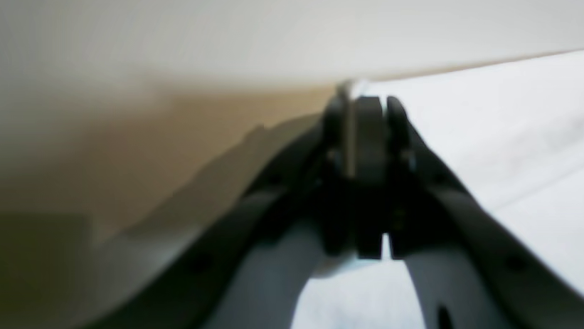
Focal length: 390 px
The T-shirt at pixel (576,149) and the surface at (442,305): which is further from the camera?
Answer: the T-shirt at pixel (576,149)
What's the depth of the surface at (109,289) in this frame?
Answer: 16.7 centimetres
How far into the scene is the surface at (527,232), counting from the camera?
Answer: 18.2 centimetres
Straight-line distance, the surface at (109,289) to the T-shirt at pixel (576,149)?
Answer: 22.5 centimetres
